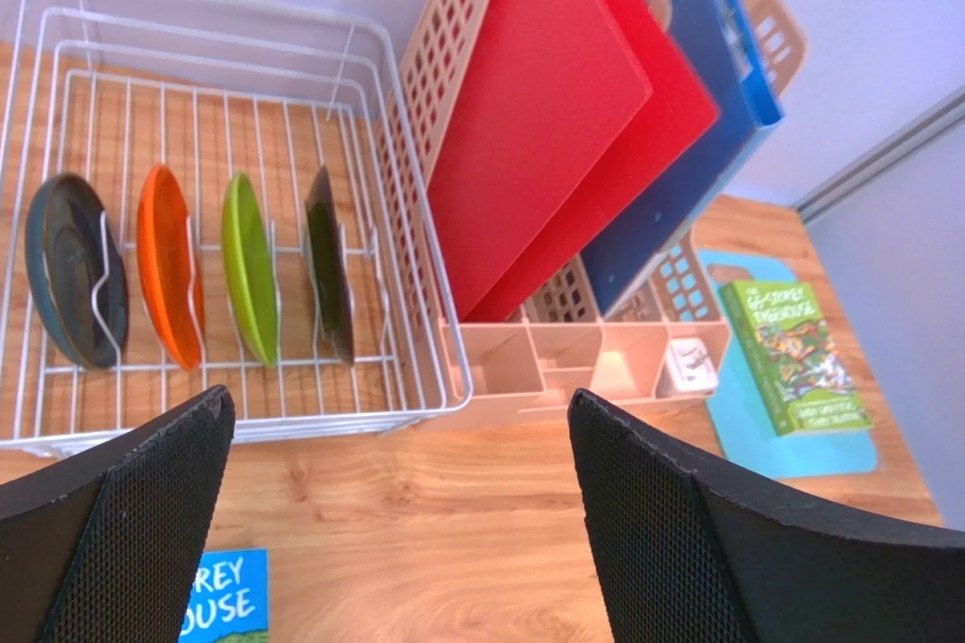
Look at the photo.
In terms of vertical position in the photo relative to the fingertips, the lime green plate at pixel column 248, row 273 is further up.
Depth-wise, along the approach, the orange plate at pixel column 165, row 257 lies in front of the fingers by 19.3 cm.
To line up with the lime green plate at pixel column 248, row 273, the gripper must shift left.
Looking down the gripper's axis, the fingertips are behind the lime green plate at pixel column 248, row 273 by 18.9 cm.
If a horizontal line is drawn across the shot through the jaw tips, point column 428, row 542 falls below it.
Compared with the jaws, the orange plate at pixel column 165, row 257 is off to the left.
